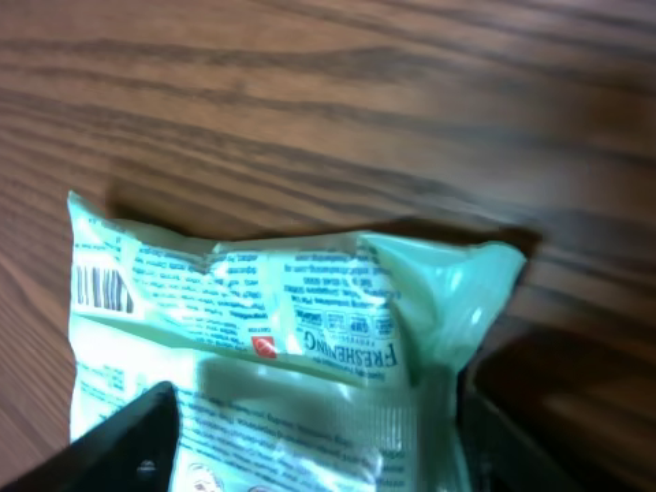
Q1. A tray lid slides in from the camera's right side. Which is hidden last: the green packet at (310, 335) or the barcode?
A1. the barcode

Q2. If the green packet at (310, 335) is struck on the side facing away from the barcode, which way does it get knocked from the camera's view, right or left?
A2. left

